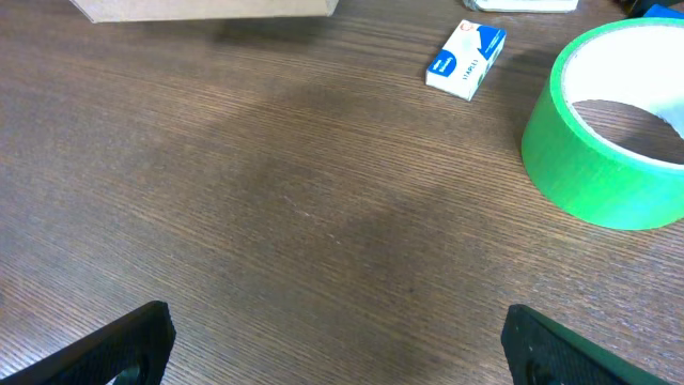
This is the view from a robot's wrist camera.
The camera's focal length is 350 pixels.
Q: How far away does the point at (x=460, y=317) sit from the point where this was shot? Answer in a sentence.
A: The depth is 16.6 cm.
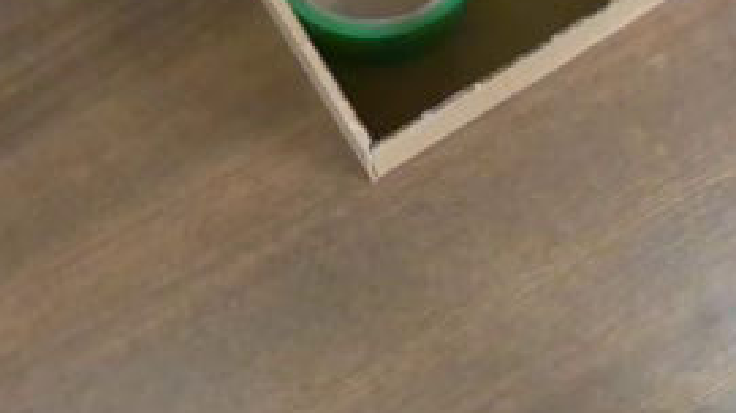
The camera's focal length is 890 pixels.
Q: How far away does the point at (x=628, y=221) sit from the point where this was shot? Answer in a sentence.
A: The depth is 37.4 cm.
